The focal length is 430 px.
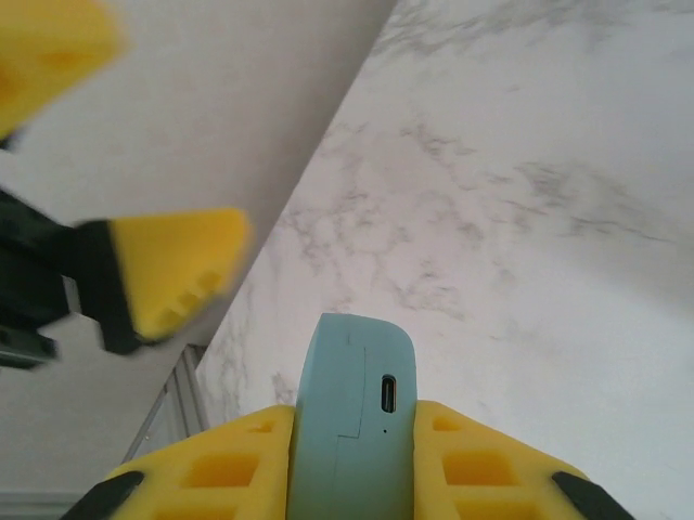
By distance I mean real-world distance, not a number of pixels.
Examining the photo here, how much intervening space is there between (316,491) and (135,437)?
67.4 cm

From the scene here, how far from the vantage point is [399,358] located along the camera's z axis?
0.308ft

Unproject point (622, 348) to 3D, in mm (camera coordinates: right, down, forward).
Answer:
(128, 39, 197)

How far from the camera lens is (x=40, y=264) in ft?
0.547

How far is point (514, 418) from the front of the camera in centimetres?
22.4

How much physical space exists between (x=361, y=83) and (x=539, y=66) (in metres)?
0.233

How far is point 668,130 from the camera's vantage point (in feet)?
0.703

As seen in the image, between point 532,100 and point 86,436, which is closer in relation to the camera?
point 532,100

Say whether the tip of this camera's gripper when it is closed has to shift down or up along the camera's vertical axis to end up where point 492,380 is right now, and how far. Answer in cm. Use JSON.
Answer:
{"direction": "down", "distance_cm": 3.1}

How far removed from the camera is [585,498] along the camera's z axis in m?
0.057

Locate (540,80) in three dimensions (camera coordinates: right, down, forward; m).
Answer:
(0.131, -0.124, 0.288)

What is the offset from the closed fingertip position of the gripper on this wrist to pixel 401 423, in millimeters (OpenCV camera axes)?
(10, -5, -11)

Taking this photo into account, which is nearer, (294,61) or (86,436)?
(294,61)

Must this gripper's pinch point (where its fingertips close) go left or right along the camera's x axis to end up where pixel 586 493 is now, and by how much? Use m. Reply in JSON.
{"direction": "right", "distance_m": 0.033}

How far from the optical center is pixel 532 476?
64mm

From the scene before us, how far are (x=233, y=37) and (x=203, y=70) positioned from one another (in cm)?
5.1

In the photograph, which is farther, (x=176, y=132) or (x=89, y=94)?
(x=176, y=132)

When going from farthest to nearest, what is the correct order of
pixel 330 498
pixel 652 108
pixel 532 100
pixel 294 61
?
pixel 294 61, pixel 532 100, pixel 652 108, pixel 330 498

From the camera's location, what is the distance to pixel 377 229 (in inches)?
14.48

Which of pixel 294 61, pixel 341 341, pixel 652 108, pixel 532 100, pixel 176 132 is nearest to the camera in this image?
pixel 341 341

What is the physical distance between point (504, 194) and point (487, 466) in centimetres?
23.6

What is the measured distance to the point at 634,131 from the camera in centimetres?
22.7

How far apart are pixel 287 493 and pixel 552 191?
0.238 metres

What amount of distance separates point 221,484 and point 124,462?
0.695m

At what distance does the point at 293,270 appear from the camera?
453 millimetres

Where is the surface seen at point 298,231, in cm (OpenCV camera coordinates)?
(-5.3, -3.5, 47.4)

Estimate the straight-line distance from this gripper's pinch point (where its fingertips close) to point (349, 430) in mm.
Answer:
14
